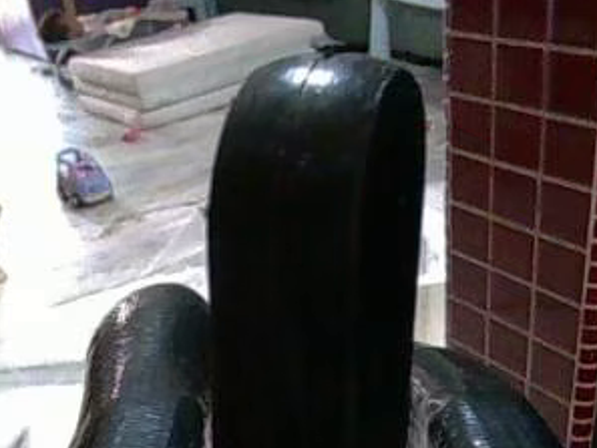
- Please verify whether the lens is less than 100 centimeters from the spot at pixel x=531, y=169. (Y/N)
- Y.
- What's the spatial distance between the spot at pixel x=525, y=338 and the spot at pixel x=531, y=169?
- Best guess: 15.8 centimeters.
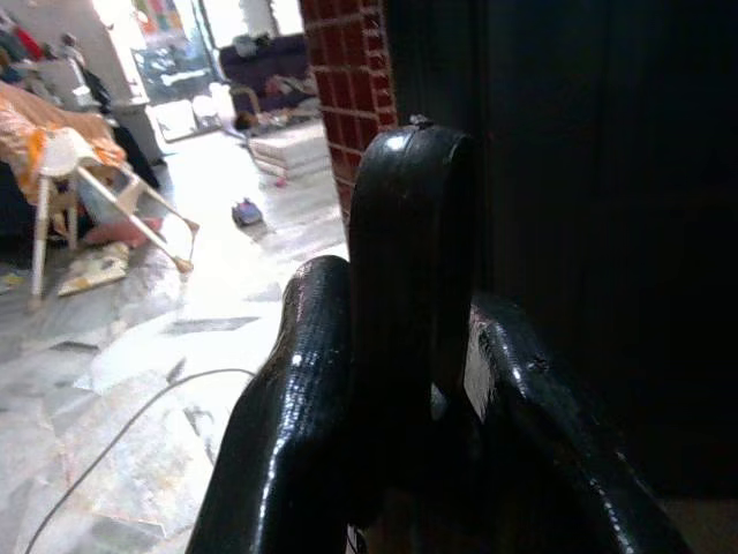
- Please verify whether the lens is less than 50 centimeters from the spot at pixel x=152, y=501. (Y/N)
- N.
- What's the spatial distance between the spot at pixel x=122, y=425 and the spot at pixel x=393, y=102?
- Best guess: 114.1 centimeters.
